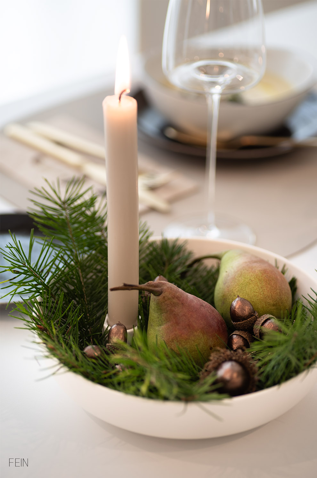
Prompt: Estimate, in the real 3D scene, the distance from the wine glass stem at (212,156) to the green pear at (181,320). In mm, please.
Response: 286 mm or so.

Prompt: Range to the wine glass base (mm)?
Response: About 689 mm.

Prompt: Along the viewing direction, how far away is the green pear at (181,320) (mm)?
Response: The depth is 445 mm.

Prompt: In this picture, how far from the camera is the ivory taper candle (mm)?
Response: Around 442 mm.

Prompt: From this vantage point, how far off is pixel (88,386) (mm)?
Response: I'd estimate 420 mm.

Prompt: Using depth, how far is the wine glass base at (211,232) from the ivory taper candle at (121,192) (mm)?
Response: About 258 mm apart.

